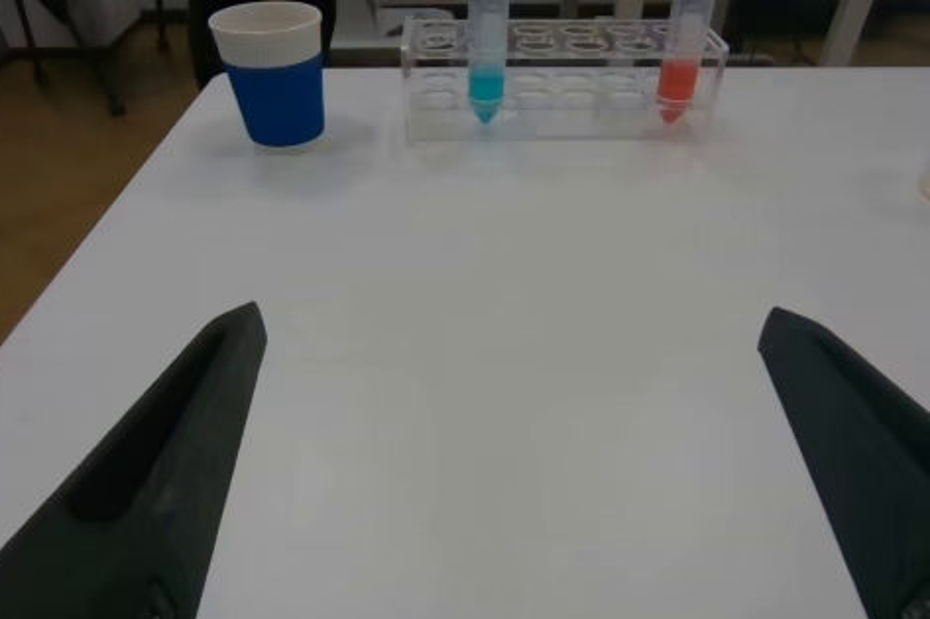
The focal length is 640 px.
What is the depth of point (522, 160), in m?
0.483
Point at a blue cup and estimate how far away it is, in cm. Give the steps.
Location: (280, 105)
Edges: (228, 75), (320, 73)
Span in the image = sqrt((320 - 228)^2 + (75 - 73)^2) = 92 px
Physical span ≈ 6.5 cm
Distance from the camera = focal length * physical span / span in the image = 640 * 6.5 / 92 = 45.2 cm
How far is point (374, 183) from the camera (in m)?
0.455
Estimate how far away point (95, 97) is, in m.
2.405
